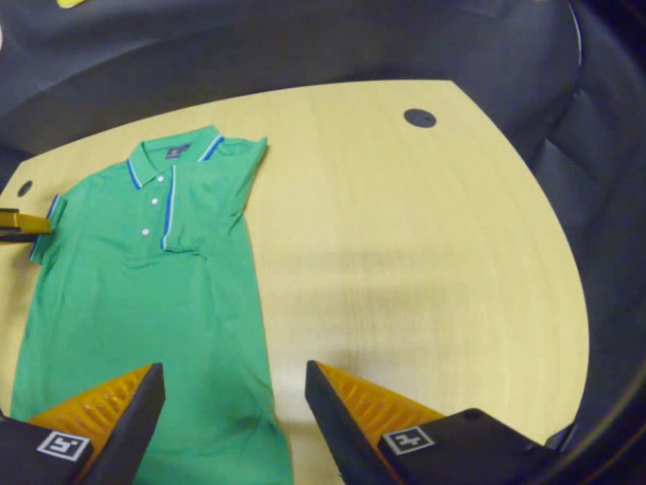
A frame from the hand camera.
distance camera the spot at (456, 189) Answer: Roughly 0.347 m from the viewpoint.
Is there a wooden table in view? Answer: yes
green polo shirt visible? Answer: yes
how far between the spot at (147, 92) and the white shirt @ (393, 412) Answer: I don't see the white shirt anywhere in the frame.
